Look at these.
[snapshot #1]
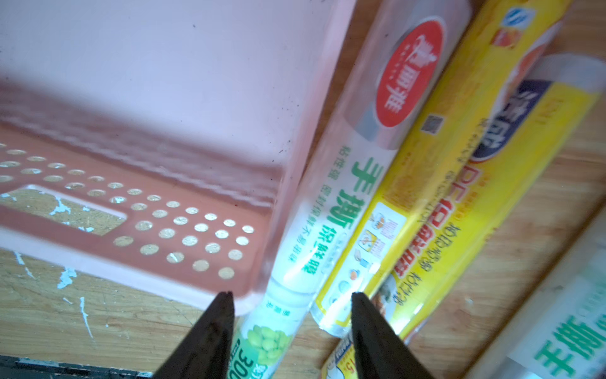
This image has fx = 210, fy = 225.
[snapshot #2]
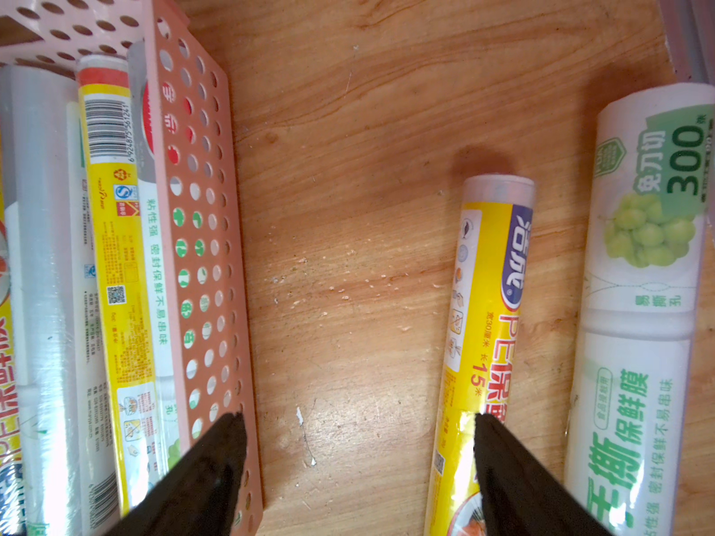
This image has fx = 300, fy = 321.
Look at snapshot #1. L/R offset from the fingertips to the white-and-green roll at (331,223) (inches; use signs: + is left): -0.8
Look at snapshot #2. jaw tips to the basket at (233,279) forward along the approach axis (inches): 4.5
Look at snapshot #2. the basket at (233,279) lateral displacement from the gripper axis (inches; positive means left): 3.6
